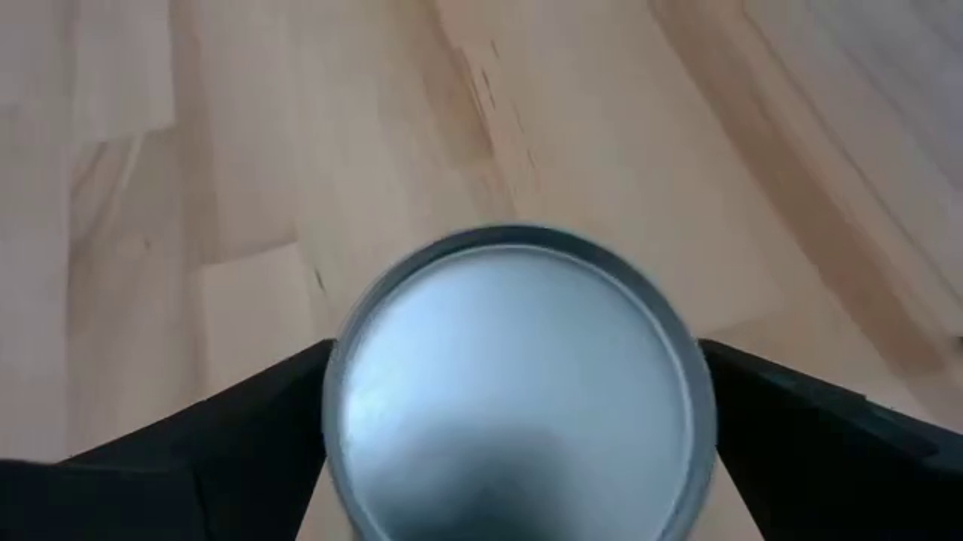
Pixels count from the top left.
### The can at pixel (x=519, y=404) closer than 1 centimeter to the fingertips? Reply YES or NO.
NO

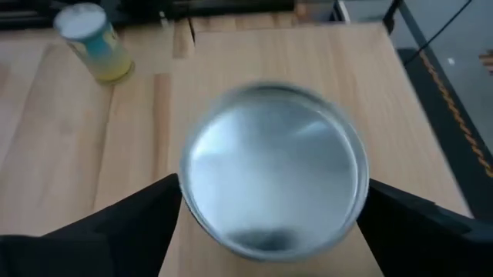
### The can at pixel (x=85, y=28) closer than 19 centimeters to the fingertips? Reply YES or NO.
NO

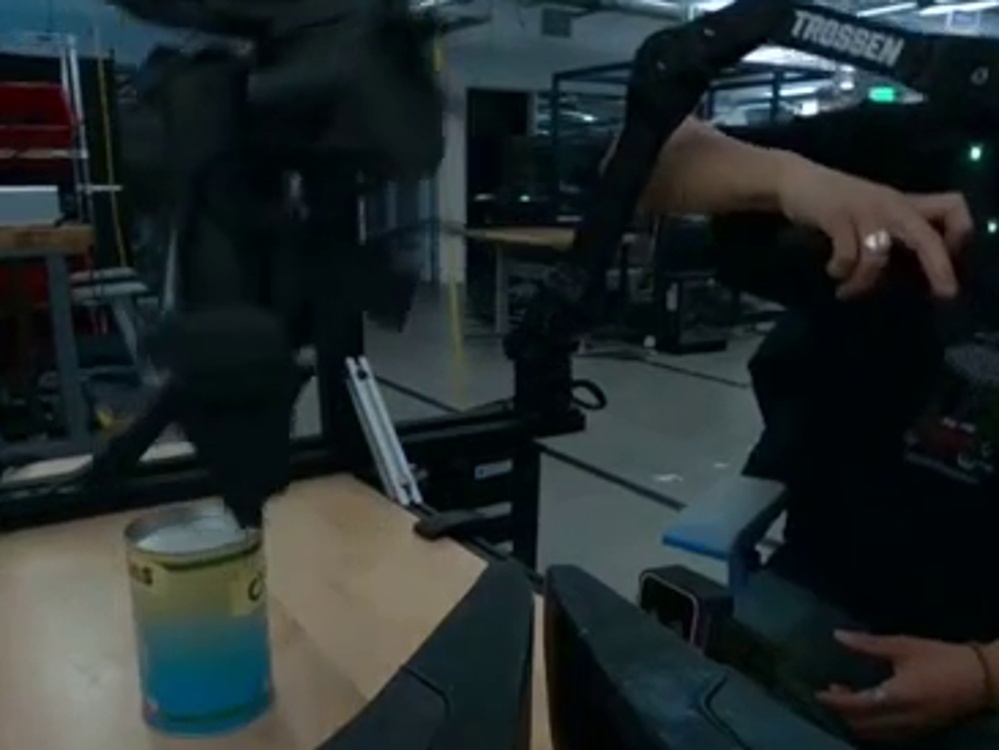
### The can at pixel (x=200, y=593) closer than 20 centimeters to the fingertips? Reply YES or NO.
NO

